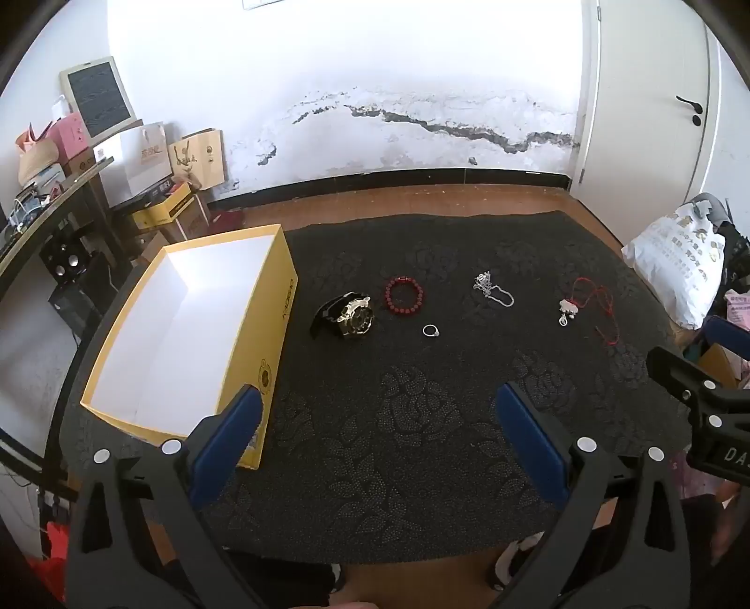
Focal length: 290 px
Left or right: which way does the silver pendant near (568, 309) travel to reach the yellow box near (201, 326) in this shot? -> left
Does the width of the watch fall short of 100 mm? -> yes
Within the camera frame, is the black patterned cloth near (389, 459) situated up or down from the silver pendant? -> down
